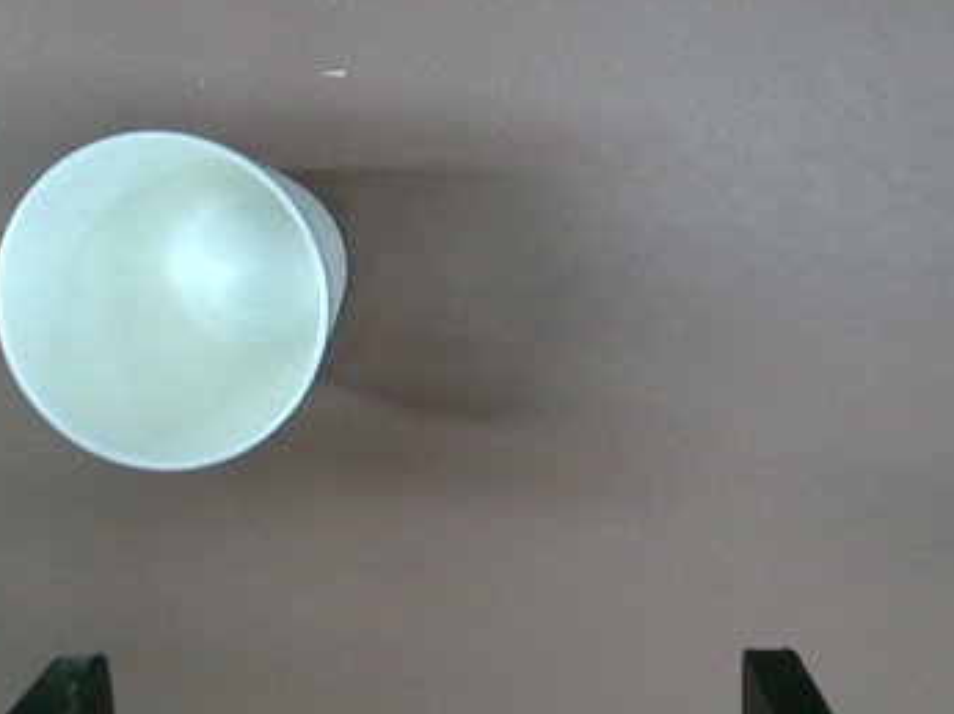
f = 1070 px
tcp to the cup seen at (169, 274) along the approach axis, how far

15.7 centimetres.

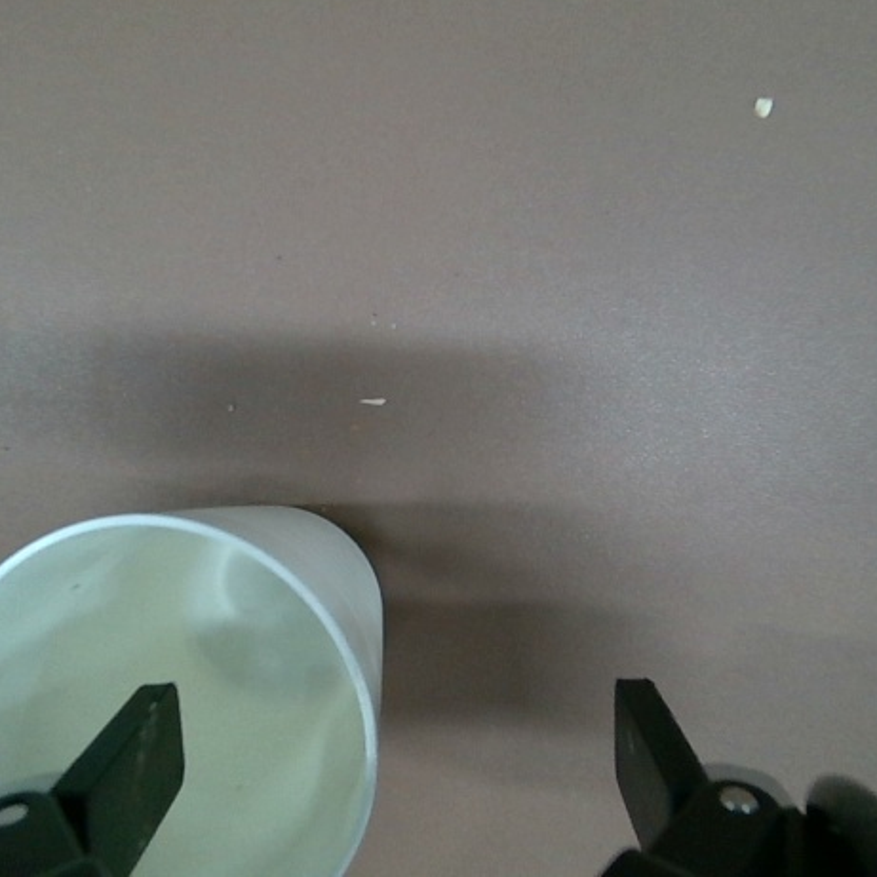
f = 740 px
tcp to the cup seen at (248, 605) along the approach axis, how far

3.7 centimetres.

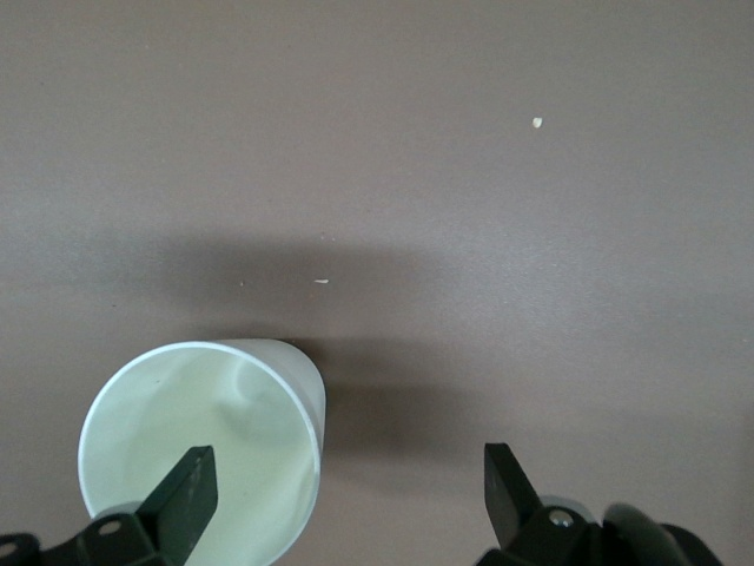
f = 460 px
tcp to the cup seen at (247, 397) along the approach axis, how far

5.8 centimetres.

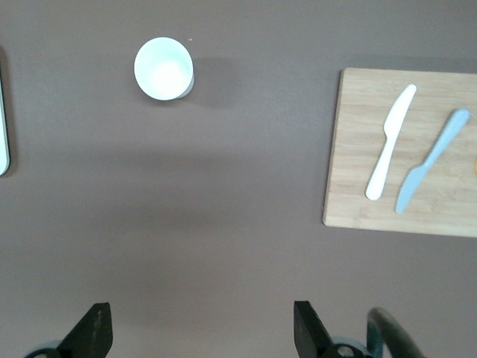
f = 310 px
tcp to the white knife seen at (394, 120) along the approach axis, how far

30.0 centimetres.

